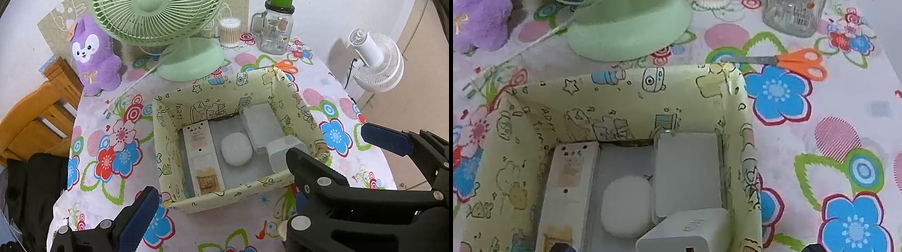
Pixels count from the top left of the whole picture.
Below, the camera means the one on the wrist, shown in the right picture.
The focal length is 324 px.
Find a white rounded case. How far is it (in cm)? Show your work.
Location: (628, 205)
Endpoints: (626, 175), (627, 238)
Size in the image = sqrt((627 - 626)^2 + (238 - 175)^2) = 63 px
Actual size: about 5.5 cm
Distance = focal length * actual size / size in the image = 324 * 5.5 / 63 = 28.3 cm
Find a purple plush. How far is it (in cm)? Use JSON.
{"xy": [472, 8], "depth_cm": 35.7}
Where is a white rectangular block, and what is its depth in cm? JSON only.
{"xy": [688, 165], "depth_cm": 26.7}
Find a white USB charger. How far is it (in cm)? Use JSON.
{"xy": [685, 241], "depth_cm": 18.2}
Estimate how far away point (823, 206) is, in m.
0.28
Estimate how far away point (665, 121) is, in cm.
27.9
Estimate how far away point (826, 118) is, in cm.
32.9
